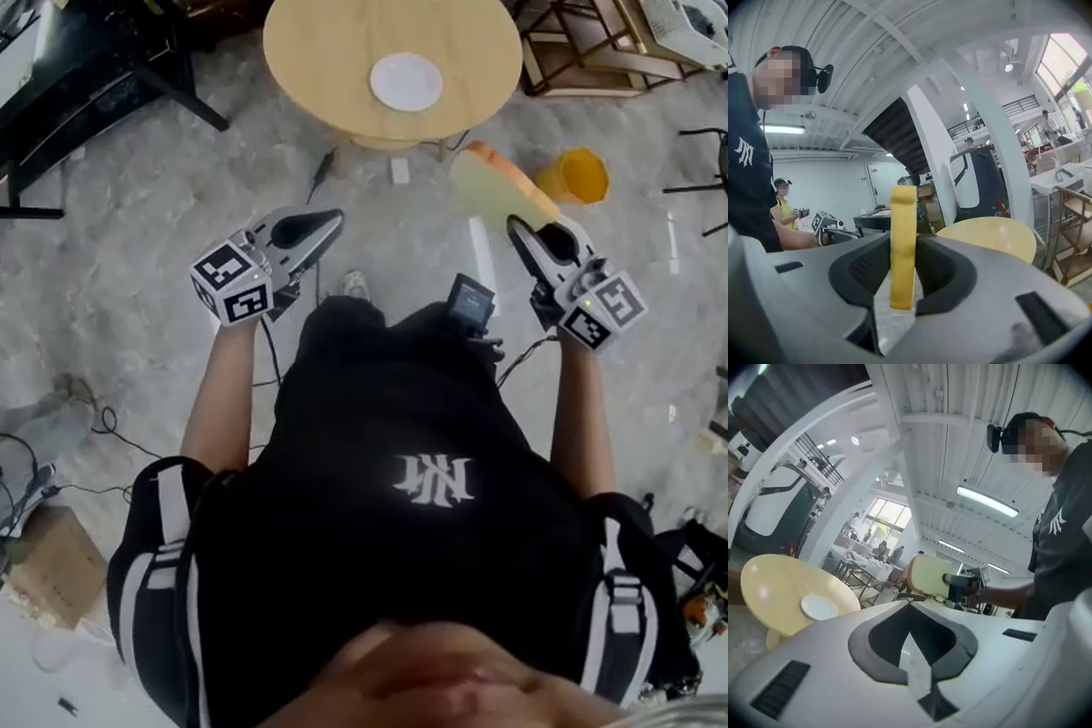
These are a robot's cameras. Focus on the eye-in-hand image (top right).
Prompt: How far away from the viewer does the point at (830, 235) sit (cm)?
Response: about 25.4 centimeters

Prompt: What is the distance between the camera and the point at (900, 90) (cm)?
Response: about 136.0 centimeters

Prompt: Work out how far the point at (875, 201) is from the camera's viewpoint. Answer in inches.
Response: about 134.9 inches

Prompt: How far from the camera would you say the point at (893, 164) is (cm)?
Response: about 444.6 centimeters

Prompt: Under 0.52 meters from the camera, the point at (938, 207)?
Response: no

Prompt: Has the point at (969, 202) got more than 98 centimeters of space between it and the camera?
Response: yes

